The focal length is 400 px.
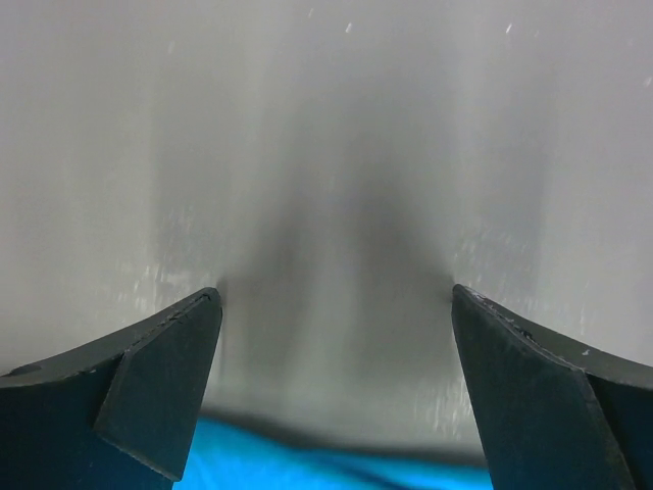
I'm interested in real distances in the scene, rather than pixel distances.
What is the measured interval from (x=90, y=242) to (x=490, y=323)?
14.3cm

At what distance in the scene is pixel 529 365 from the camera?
88mm

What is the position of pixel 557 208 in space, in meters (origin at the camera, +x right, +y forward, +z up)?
(0.085, 0.148, 0.014)

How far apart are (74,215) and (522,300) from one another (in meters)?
0.173

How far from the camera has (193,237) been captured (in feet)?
0.492

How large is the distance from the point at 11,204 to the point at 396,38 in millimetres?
156

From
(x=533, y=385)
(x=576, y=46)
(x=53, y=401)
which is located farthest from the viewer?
(x=576, y=46)

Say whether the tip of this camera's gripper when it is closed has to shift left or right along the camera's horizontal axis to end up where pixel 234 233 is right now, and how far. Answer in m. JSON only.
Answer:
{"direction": "left", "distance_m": 0.038}

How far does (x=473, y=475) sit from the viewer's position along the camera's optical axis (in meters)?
0.153

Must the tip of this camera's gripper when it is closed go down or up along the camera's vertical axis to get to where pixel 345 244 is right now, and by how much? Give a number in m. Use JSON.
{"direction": "up", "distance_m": 0.020}

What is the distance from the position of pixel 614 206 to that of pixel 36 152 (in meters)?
0.217

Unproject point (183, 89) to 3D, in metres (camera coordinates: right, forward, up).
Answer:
(-0.054, 0.144, 0.057)

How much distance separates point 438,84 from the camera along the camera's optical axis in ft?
0.473

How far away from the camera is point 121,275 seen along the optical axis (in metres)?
0.151

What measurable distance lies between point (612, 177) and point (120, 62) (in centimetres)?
18.6

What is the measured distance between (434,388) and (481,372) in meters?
0.042

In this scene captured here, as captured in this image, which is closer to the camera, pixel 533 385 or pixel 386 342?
pixel 533 385

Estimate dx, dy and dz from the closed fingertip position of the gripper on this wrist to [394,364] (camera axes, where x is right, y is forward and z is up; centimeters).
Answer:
(2.3, 0.5, -2.7)

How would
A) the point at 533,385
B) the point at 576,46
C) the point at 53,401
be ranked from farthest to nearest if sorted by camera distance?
the point at 576,46 > the point at 533,385 > the point at 53,401

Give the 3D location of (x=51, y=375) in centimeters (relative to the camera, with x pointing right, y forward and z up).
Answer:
(-4.9, 6.9, -2.3)

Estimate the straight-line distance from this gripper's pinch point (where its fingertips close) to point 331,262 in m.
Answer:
0.013

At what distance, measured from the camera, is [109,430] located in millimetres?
78

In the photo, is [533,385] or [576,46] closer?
[533,385]

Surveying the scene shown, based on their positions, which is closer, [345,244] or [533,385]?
[533,385]

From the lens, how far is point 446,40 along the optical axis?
14.2 cm

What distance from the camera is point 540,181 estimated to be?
0.483 ft

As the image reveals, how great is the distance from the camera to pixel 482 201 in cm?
14.8
